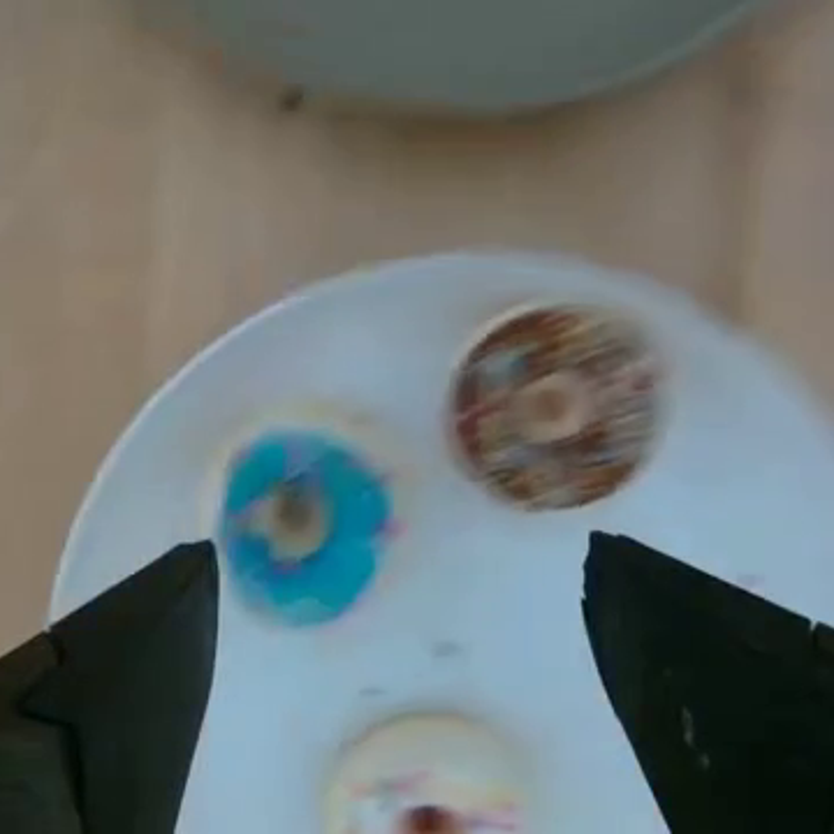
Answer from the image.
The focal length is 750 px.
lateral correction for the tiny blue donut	15 mm left
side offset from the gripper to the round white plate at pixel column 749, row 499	92 mm right
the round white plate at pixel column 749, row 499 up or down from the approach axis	down
